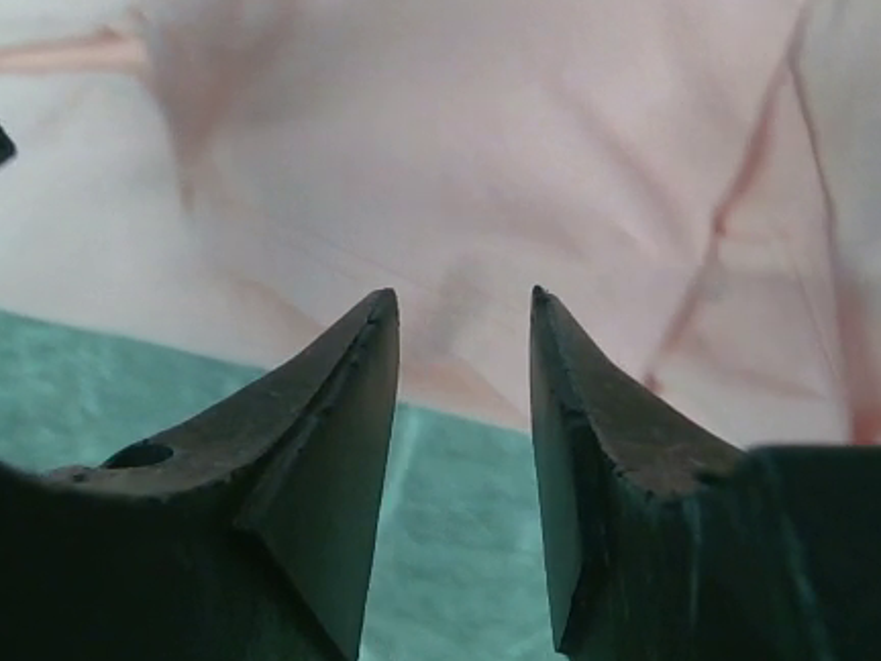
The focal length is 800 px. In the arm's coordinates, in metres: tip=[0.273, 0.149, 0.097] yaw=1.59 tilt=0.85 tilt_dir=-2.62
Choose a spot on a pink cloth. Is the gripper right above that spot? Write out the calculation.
Pink cloth: at (651, 23)
Spot straight below the gripper: (627, 234)
Offset right in the image ≈ 0.006 m
Offset up in the image ≈ 0.058 m
Image right, in the arm's axes = (cos(yaw), sin(yaw)) = (cos(1.59), sin(1.59)) = (-0.019, 1.000)
Image up, in the arm's axes = (-sin(yaw), cos(yaw)) = (-1.000, -0.019)
Move = offset right × image right + offset up × image up = 0.006 × (-0.019, 1.000) + 0.058 × (-1.000, -0.019) = (-0.058, 0.005) m
New position = tip + move = (0.273, 0.149) + (-0.058, 0.005) = (0.215, 0.154) m
Length of the move = √((-0.058)² + 0.005²) = 0.058 m
Lined up (within 0.02 m)? 0.058 ≥ 0.02, so no
